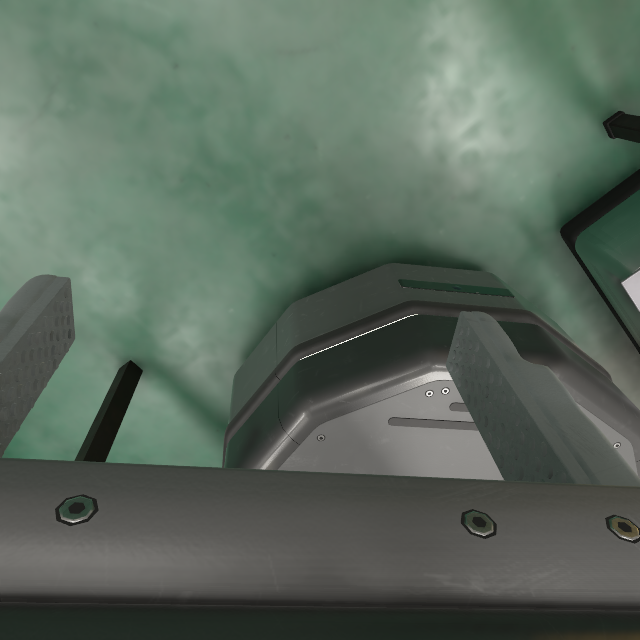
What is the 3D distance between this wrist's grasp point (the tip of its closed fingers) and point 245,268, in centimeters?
58.1

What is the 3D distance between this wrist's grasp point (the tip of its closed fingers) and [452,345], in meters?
0.056

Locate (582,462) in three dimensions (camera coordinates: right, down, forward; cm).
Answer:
(5.1, 2.8, 10.7)

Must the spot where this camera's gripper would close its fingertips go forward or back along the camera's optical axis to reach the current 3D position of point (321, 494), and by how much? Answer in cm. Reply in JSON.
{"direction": "back", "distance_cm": 9.0}

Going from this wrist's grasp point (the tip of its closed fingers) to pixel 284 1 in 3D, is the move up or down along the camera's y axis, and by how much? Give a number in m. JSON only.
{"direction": "up", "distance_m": 0.343}

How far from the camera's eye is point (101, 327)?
0.758 metres

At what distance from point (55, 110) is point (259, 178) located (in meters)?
0.240

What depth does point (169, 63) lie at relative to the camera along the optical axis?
0.614m

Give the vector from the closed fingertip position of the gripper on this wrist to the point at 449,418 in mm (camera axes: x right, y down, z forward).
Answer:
(142, 96, 383)

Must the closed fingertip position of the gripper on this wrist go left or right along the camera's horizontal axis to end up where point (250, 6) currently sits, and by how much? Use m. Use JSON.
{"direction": "left", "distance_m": 0.060}

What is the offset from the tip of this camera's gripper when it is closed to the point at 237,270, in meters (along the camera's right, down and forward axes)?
(-0.095, -0.067, 0.571)

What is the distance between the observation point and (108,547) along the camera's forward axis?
0.062m

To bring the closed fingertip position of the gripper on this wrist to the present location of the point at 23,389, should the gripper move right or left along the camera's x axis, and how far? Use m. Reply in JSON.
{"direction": "left", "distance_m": 0.052}

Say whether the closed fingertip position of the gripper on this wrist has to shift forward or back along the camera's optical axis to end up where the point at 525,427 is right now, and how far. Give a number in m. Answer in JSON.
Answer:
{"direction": "back", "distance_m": 0.042}

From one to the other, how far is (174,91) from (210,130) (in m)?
0.056

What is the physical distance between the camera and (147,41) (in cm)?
60.2

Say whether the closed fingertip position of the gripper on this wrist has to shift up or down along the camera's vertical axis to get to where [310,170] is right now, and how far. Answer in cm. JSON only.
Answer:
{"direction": "up", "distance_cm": 18.5}

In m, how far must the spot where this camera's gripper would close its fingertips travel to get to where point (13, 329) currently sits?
0.067

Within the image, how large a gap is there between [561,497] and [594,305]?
2.658ft

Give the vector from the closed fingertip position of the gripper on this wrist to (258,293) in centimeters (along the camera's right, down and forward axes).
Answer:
(-6.9, -3.7, 58.9)
